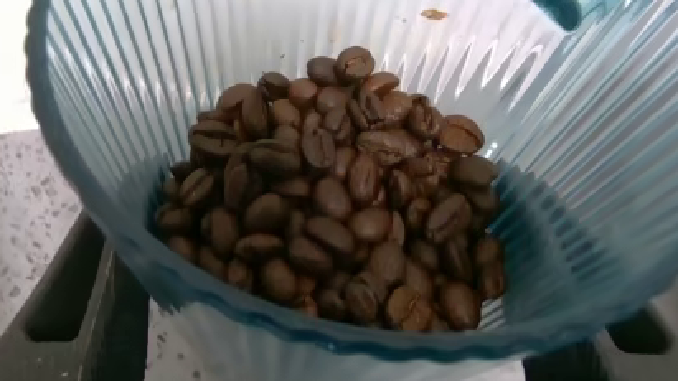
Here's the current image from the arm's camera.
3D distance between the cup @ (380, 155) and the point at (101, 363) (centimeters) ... 7
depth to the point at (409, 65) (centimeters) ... 14
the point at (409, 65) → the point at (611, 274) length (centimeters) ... 8
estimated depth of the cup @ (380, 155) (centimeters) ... 12
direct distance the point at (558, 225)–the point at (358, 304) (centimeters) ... 4
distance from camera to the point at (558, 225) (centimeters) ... 11
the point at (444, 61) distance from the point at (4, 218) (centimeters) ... 17
